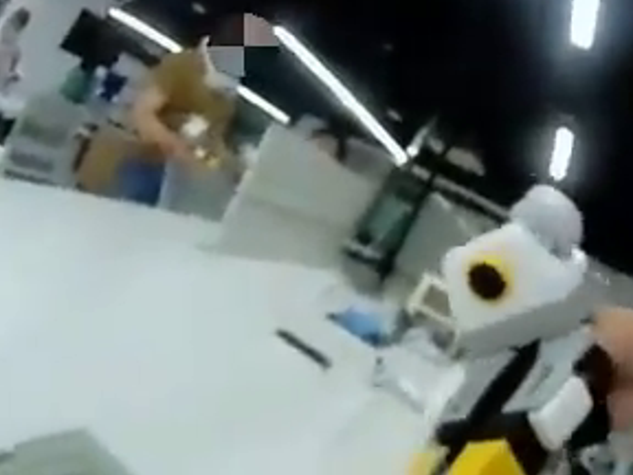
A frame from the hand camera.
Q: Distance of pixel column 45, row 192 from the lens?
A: 100 cm or so.
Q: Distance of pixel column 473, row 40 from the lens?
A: 367 cm or so.
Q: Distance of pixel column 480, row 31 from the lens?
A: 349 cm or so.
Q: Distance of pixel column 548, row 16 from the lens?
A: 282 cm or so.
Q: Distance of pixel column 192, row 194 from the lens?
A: 162 cm or so.
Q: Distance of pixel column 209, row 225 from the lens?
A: 161 cm or so.
